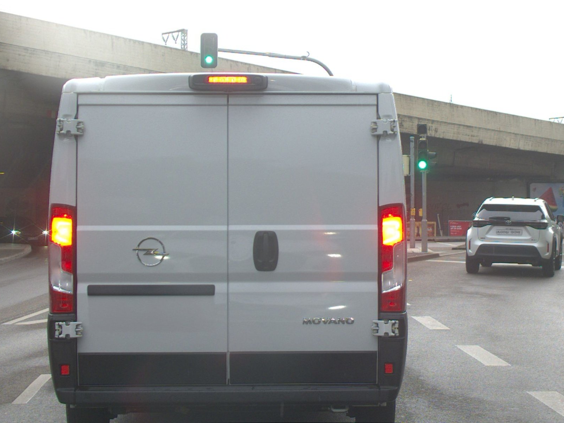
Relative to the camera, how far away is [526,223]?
2347 cm

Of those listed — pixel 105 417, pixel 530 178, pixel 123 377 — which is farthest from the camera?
pixel 530 178

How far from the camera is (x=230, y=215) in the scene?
6.68m

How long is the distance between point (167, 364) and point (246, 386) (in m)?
0.45

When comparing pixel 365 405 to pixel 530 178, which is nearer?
pixel 365 405

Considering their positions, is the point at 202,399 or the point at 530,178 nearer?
the point at 202,399

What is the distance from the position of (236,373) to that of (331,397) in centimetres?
54

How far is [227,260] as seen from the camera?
22.0 feet

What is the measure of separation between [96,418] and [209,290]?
1011 mm

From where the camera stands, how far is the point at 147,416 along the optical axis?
24.3 feet

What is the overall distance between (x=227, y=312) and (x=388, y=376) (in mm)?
985

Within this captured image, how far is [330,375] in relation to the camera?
669 cm

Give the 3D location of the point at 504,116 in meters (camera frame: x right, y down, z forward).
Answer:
(11.29, -4.78, 61.08)

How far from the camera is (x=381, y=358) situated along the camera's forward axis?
668 cm

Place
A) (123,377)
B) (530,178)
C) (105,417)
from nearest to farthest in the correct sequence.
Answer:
(123,377) → (105,417) → (530,178)

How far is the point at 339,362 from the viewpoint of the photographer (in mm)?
6656

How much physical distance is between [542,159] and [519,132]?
7.93 m

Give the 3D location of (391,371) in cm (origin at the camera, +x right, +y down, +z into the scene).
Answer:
(59, 87, 658)

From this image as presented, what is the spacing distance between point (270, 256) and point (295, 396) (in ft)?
2.54

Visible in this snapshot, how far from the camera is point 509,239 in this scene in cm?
2357

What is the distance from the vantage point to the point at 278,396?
6600 mm

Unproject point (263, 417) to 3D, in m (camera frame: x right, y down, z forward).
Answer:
(-0.10, 1.13, 6.68)
